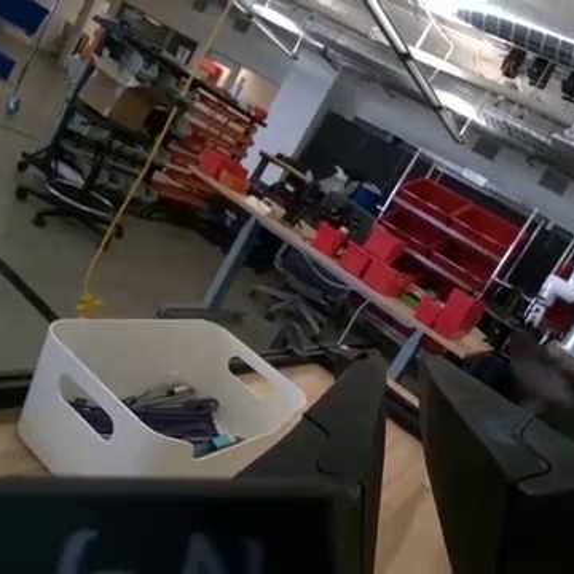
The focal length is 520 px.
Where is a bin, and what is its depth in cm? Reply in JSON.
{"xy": [110, 357], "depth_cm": 41.8}
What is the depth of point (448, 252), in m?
3.848
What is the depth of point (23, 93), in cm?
407.3
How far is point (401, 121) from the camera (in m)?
5.038
